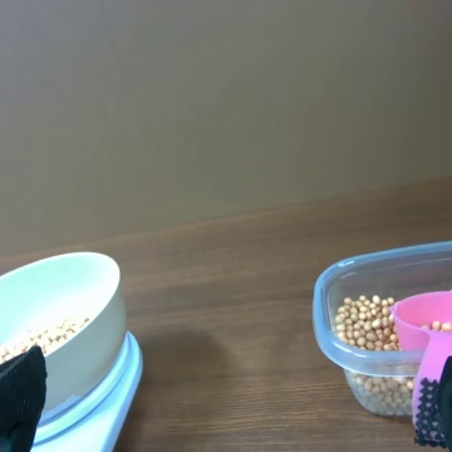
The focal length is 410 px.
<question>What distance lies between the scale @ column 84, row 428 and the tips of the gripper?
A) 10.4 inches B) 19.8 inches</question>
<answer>A</answer>
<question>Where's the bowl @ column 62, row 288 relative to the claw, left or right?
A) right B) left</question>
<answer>B</answer>
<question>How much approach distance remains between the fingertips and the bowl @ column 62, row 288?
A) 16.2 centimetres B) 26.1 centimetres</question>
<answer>B</answer>
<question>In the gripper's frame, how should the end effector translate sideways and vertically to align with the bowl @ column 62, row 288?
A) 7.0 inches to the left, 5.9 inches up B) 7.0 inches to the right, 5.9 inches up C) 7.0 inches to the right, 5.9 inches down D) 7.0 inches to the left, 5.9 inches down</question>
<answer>D</answer>
